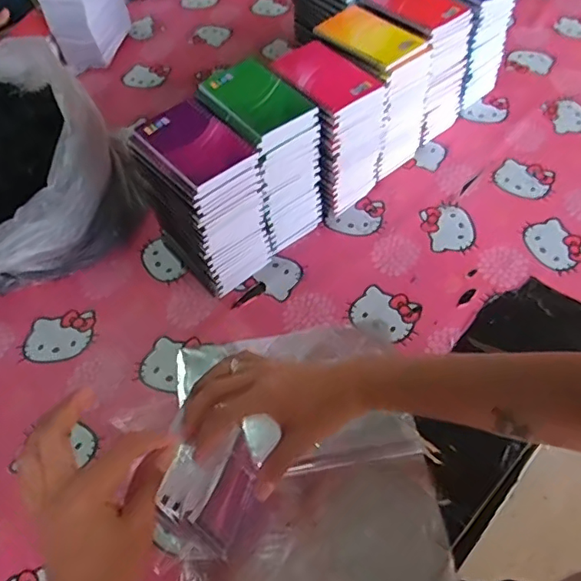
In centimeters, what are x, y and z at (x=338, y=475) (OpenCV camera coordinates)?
(4.9, 18.9, 56.9)

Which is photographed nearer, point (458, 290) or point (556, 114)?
point (458, 290)

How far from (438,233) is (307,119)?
0.26 metres

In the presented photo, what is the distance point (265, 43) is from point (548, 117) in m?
0.54

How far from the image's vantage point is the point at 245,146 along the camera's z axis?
1.914ft

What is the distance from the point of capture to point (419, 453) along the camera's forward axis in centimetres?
58.7

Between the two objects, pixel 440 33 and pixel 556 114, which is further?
pixel 556 114

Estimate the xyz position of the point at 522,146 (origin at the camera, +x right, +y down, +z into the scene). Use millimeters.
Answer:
(367, -227, 851)

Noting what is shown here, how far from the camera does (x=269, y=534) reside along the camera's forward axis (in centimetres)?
54.5

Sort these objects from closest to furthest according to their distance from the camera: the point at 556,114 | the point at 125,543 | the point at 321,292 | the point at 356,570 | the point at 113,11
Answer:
the point at 125,543, the point at 356,570, the point at 321,292, the point at 556,114, the point at 113,11

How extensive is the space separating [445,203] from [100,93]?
2.121 feet

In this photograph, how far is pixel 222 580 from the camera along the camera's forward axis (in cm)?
52.6

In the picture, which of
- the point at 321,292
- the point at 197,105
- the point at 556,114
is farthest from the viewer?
the point at 556,114

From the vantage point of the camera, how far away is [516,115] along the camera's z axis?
0.90m

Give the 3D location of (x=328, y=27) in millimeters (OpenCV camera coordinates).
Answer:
(51, -357, 728)

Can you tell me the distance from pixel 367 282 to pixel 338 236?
0.09m

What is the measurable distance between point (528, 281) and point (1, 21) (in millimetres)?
1015

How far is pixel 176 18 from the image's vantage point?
1.14 meters

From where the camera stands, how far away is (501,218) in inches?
30.22

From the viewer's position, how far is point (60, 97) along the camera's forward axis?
0.69 metres

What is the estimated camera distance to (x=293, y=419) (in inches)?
17.81

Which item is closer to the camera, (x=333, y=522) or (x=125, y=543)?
(x=125, y=543)

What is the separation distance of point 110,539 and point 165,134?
0.42 m
